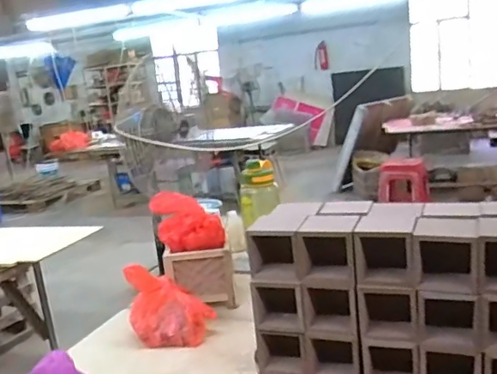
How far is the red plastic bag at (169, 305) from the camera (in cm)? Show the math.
Endpoints: (122, 270), (206, 329)
Actual size ≈ 19.6 cm
Apparent size = √((206 − 122)² + (329 − 270)²) = 103 px
Focal length ≈ 510 px
Distance = focal length × actual size / apparent size = 510 × 19.6 / 103 = 97.0 cm
